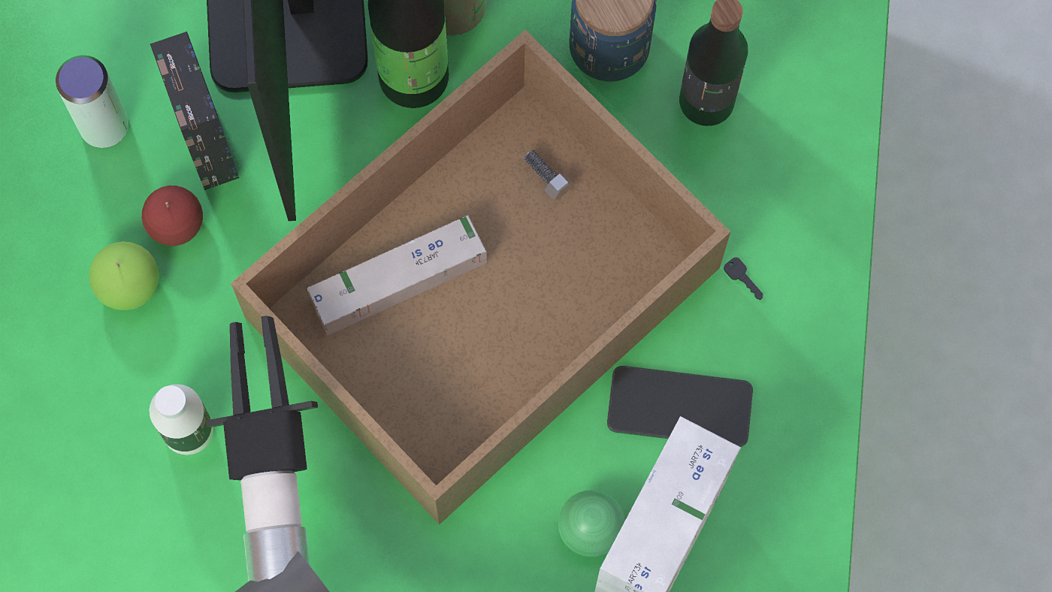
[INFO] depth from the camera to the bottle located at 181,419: 213 cm
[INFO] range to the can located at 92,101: 220 cm
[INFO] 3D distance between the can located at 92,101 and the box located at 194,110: 12 cm
